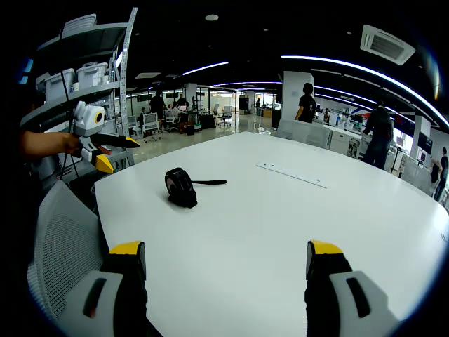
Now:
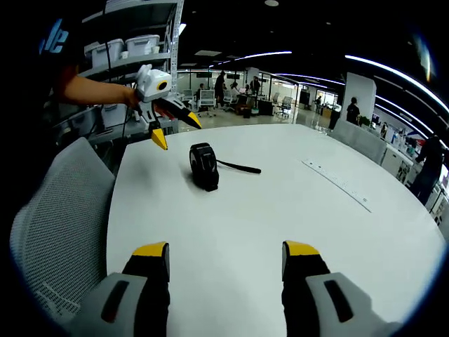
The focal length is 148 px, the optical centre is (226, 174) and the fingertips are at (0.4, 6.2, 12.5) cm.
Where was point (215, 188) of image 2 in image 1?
[195, 203]
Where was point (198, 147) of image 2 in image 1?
[173, 172]
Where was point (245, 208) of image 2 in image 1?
[225, 212]
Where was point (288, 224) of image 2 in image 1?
[266, 221]
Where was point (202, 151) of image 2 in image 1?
[178, 175]
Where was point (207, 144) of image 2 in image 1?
[180, 168]
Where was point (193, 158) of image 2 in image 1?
[172, 182]
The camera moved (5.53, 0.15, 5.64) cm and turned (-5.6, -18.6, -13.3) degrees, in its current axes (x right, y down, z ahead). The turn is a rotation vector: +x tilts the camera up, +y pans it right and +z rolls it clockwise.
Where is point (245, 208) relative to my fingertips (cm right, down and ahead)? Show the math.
In image 1: (225, 212)
Lens distortion: small
Without the rotation = (225, 212) rotated by (5.6, 18.6, 13.3) degrees = (266, 203)
Parallax in x = 266 - 245 = 21 px
Pixels from centre = 266 - 226 = 40 px
Depth = (focal length * move right - pixels from centre * move ahead) / parallax = (148 * 5.53 - 40 * 5.64) / 21 = (818.44 - 225.6) / 21 = 592.84 / 21 = 28.2 cm
Right of the camera = (x - centre x) * depth / focal length = (245 - 226) * 28.2 / 148 = 3.6 cm
Down from the camera = (y - centre y) * depth / focal length = (208 - 174) * 28.2 / 148 = 6.5 cm
Offset = (right, down, depth) - fingertips = (3.6, 6.5, 28.2) - (0.4, 6.2, 12.5) = (3.2, 0.3, 15.7) cm
Between the fingers? no
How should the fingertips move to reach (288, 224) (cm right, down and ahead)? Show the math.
In image 1: (266, 221)
Lens distortion: too large to triangulate
Depth by eye ~ 24.8 cm
Right of the camera ~ 11.5 cm
Down from the camera ~ 9.3 cm
Offset = (right, down, depth) - fingertips = (11.5, 9.3, 24.8) - (0.4, 6.2, 12.5) = (11.1, 3.1, 12.3) cm
Between the fingers? no
